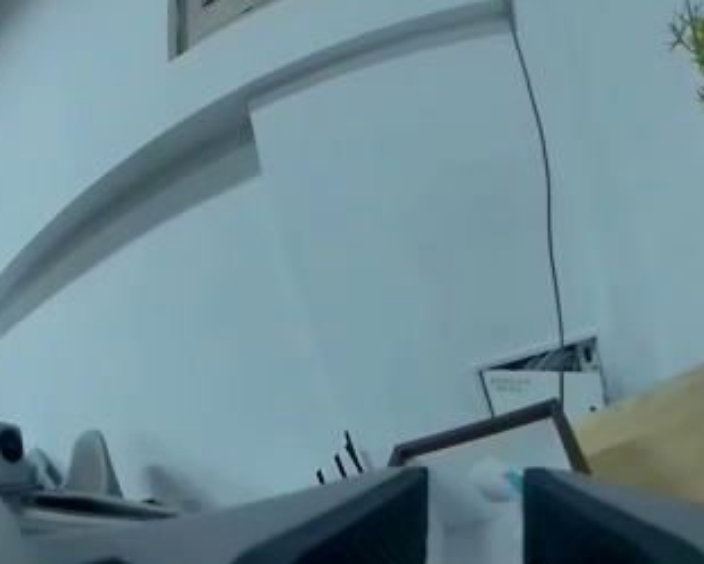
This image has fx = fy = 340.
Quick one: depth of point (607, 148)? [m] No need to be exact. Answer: 0.56
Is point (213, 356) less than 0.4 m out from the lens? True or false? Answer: False.
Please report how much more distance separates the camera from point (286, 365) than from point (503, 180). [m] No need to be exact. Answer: 0.30
